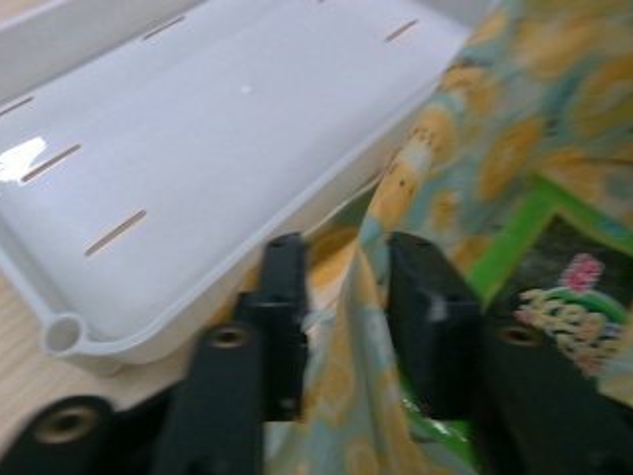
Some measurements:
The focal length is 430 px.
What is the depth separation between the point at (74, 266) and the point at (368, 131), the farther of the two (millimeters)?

52 millimetres

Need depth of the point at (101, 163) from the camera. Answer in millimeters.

233 millimetres

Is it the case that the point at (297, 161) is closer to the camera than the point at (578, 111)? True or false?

False

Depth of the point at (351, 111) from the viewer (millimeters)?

260 millimetres

